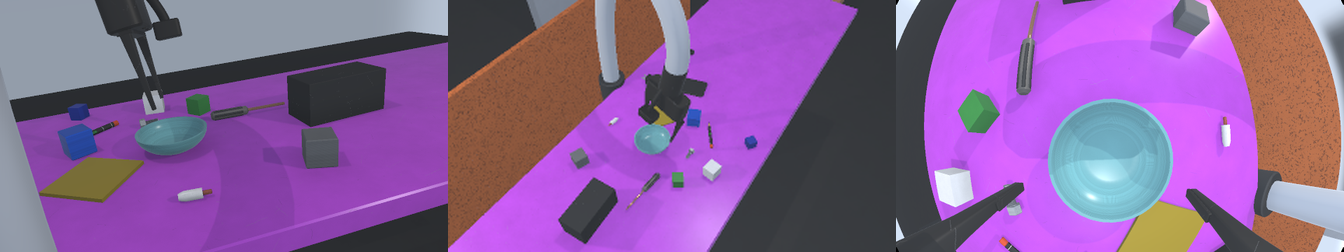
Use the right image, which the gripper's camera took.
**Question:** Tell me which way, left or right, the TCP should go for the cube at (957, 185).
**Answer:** Left.

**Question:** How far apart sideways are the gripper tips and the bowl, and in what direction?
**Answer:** 0.2 cm right.

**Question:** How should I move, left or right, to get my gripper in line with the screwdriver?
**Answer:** Left.

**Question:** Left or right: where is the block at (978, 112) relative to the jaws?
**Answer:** Left.

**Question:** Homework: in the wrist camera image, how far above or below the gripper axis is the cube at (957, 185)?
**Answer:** 2.8 cm down.

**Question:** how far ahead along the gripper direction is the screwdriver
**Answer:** Approx. 6.0 cm.

